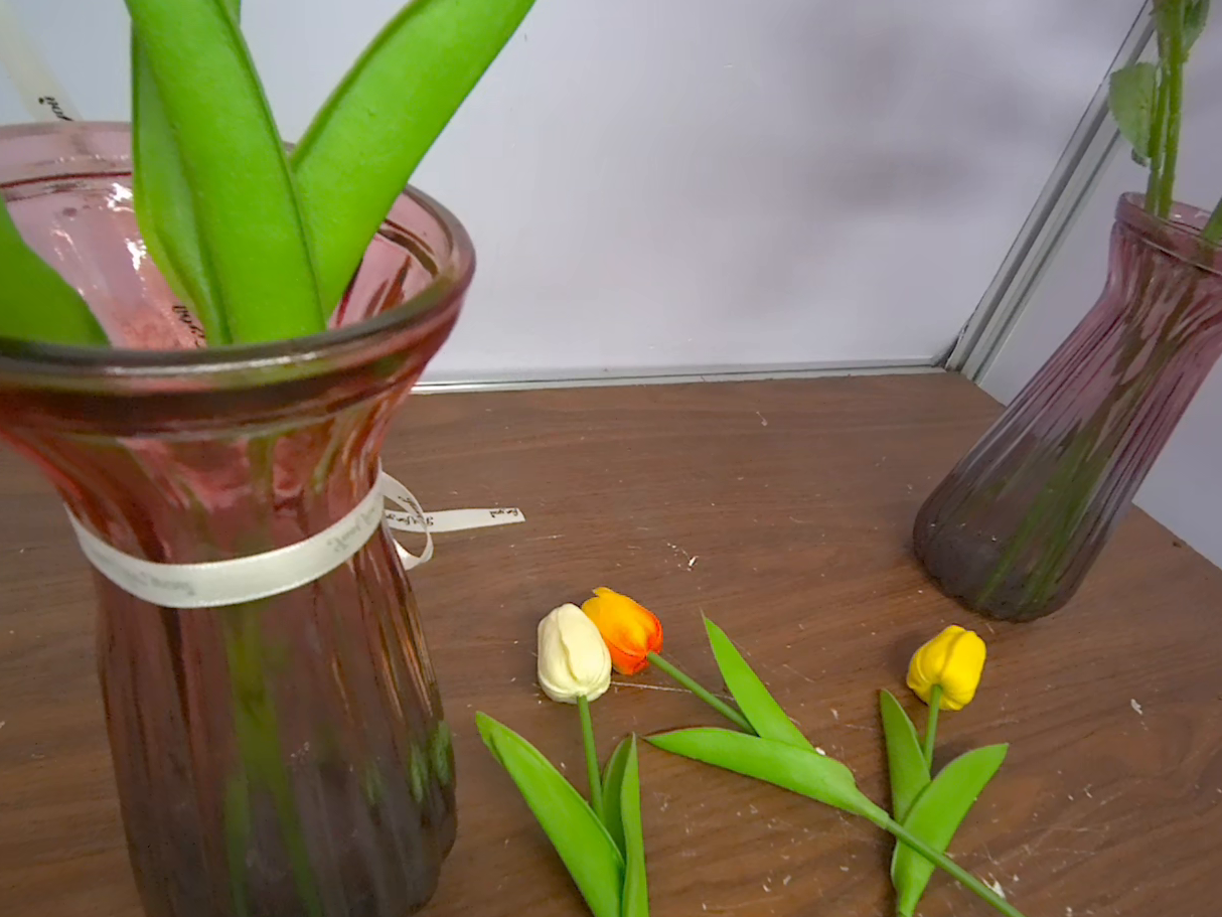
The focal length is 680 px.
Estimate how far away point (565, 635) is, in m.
0.324
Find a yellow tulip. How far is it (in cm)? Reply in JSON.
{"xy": [951, 660], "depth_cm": 36.3}
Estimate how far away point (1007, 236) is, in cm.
66.4
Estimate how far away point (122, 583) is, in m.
0.130
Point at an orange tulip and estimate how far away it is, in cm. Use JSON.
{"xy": [629, 626], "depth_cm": 33.7}
